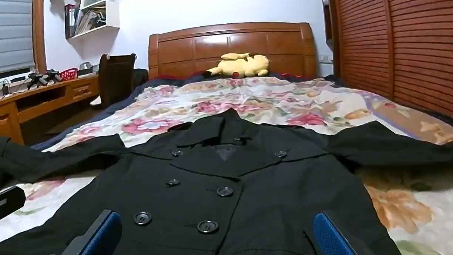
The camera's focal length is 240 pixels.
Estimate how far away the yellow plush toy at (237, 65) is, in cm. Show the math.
True size ~ 41.0 cm
Edges: (217, 65), (269, 65)
Size in pixels = 269 - 217 = 52 px
Distance from the camera = focal length * true size / size in pixels = 240 * 41.0 / 52 = 189.2 cm
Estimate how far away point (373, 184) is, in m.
0.326
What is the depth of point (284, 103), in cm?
101.6
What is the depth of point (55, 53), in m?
1.766
